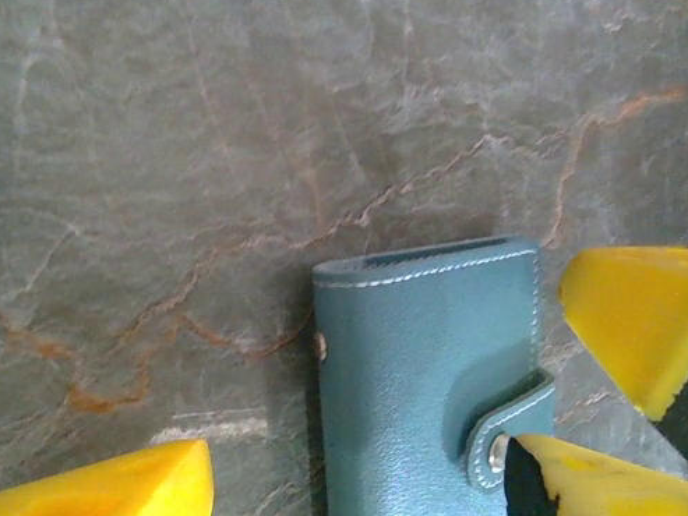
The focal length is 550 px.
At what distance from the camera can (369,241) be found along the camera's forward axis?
132mm

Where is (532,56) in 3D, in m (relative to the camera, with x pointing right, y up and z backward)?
(0.056, 0.060, -0.162)

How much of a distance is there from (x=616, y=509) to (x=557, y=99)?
0.136m

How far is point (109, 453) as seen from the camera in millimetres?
100

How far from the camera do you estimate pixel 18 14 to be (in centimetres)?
8.4

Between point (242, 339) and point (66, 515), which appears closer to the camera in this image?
point (66, 515)

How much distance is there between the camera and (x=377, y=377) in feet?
0.374

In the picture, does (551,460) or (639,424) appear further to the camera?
(639,424)

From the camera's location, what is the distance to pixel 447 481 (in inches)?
5.14

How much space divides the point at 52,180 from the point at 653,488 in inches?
3.90

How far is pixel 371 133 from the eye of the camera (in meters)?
0.128

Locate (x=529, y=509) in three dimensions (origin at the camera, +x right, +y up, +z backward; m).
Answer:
(0.027, -0.037, -0.079)

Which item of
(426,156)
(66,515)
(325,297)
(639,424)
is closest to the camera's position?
(66,515)

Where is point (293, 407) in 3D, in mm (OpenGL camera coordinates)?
(-11, -34, -123)

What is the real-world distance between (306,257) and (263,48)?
0.044 meters

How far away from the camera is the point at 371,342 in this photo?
0.367 ft

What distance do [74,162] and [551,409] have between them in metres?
0.137

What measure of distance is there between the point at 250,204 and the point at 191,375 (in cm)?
3.6

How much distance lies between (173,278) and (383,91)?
0.213 feet

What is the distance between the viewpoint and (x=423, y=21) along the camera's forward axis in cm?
13.5

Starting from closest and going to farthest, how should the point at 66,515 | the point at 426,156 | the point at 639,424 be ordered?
the point at 66,515, the point at 426,156, the point at 639,424

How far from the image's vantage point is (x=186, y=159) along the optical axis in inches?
4.04
